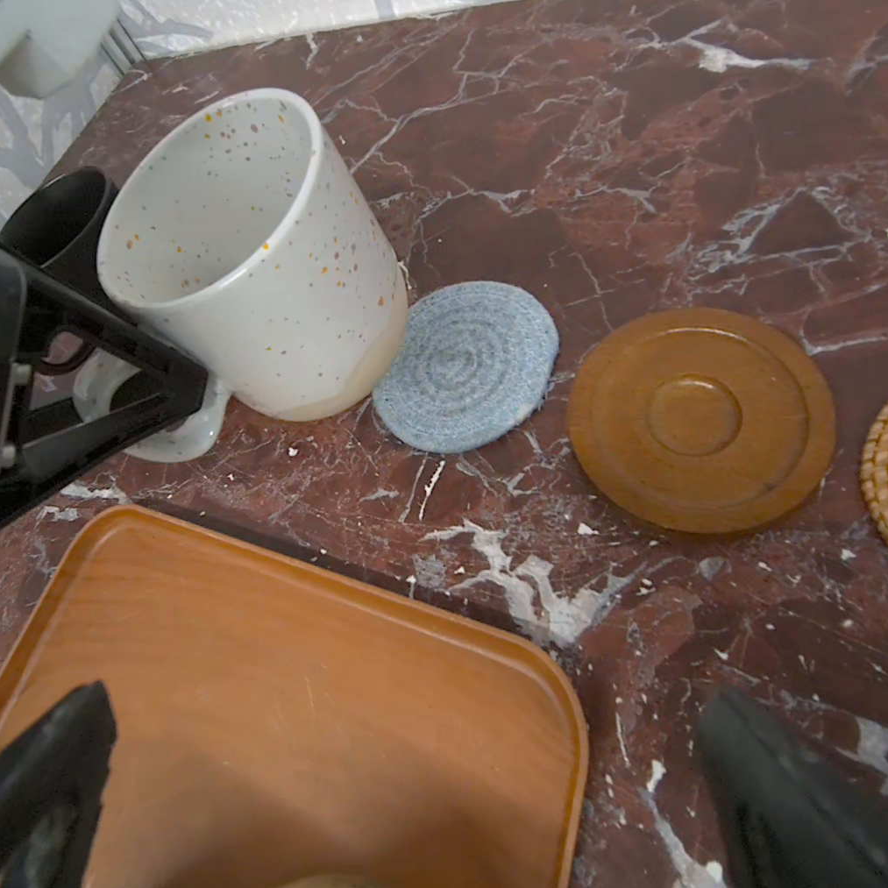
> How deep is the tray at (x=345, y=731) relative to the fingertips, in the gripper's pointing direction? Round it.
0.11 metres more.
> how should u move the fingers to reach the speckled white mug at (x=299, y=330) (side, height, depth)
Round it.
0.03 metres left, 0.01 metres up and 0.12 metres forward.
> How much more forward travel do the fingers need to be level with the blue-grey woven round coaster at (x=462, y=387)? Round it.
Around 0.23 metres forward.
> For the next grasp on the tray, shift left or shift right?
Left for the tray.
> what's the side-to-side gap from the fingers to the blue-grey woven round coaster
Round it.
Just about 0.04 metres right.
> What's the image-vertical offset of the tray from the gripper's line in the wrist camera? Round it.
Roughly 0.16 metres down.
